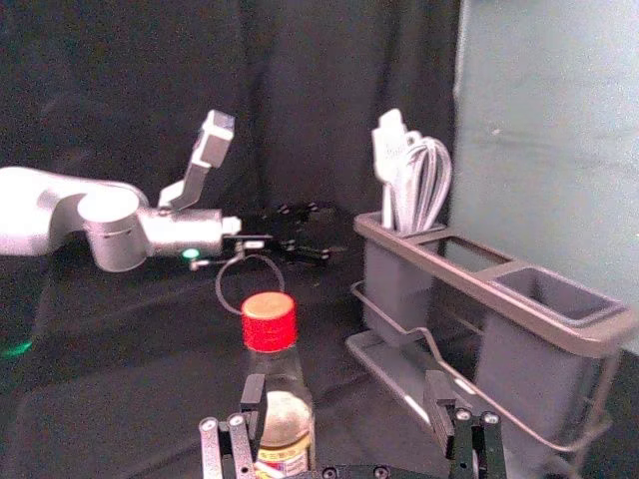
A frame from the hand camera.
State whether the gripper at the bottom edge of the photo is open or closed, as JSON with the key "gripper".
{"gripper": "open"}
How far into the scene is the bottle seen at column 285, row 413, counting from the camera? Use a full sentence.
From the lens, the bottle seen at column 285, row 413 is about 22.3cm away.
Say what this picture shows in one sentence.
A gripper is positioned near a red-capped bottle, with a white robot arm on the left and a grey utensil rack on the right.
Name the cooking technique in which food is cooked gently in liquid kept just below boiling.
Simmering or poaching
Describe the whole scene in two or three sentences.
A clear bottle with a red cap stands at the front on a dark cloth, close to the gripper's fingers. To the right is a grey rack with containers, one of which holds white utensils, and to the left a white robot arm reaches in. Black fabric hangs behind, with a pale panel on the right.
